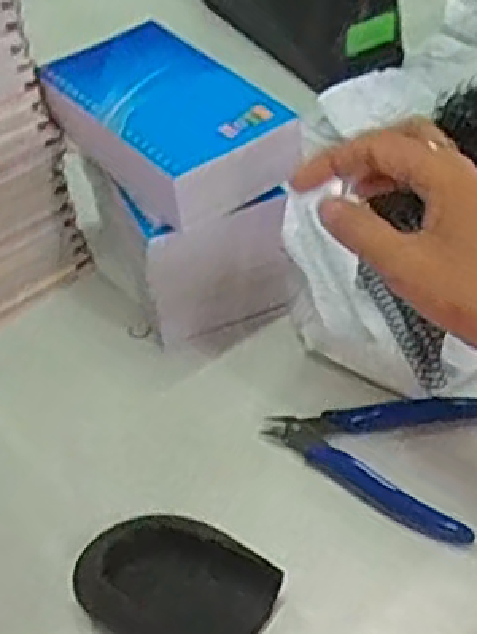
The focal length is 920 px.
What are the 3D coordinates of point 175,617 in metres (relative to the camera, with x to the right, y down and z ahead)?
(-0.028, 0.136, 0.408)

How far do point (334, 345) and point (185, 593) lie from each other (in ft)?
0.58

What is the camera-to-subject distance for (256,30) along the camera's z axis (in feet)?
2.48

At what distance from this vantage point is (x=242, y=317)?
54.9cm

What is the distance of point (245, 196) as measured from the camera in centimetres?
48.9

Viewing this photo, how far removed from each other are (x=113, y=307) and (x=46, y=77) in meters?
0.14

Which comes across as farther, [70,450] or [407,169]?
[70,450]

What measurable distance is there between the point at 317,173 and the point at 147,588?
0.677 ft

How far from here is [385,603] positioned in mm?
418

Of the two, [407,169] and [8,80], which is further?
[8,80]

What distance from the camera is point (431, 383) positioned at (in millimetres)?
507

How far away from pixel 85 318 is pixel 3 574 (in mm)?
173

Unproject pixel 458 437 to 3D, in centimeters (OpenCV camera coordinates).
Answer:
(11.7, 6.4, 48.1)

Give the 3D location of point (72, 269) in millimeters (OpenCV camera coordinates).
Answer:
(-102, -29, 580)

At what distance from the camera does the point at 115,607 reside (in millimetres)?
412

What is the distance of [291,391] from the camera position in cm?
52.1

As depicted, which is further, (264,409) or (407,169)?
(264,409)

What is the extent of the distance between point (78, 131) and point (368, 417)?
219 mm

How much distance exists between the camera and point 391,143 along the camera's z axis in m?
0.41

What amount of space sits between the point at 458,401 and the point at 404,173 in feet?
0.47

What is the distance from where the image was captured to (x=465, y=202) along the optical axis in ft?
1.31
